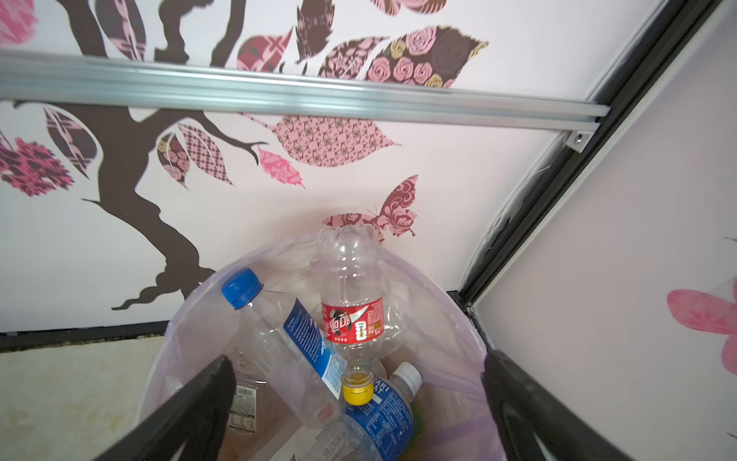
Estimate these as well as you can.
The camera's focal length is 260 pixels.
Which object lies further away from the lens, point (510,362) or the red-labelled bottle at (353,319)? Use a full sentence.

Given point (510,362) and the red-labelled bottle at (353,319), the farther one from the lens is the red-labelled bottle at (353,319).

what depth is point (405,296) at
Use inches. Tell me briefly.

Point (405,296) is at a depth of 12.2 inches.

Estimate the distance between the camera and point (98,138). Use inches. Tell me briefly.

Point (98,138) sits 11.5 inches from the camera.

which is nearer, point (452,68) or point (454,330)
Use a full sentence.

Between point (452,68) and point (454,330), the one that comes first in depth is point (454,330).

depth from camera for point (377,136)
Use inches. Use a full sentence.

The estimated depth of point (377,136) from the camera is 14.1 inches.

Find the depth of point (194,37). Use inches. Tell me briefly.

The z-distance from the camera to point (194,37) is 9.6 inches.

